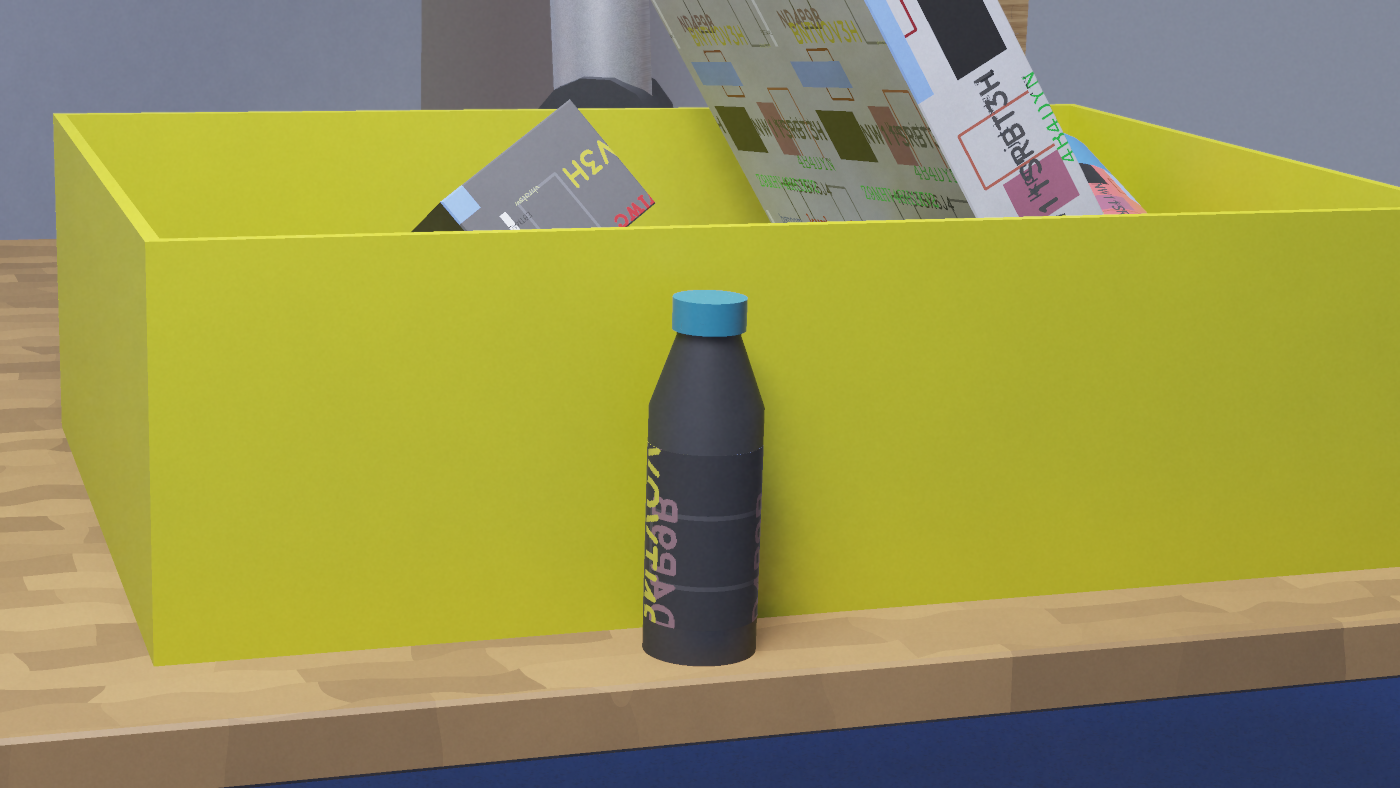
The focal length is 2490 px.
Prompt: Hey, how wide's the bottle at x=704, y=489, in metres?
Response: The estimated width of the bottle at x=704, y=489 is 0.046 meters.

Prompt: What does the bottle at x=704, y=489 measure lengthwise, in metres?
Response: At full length, the bottle at x=704, y=489 measures close to 0.151 meters.

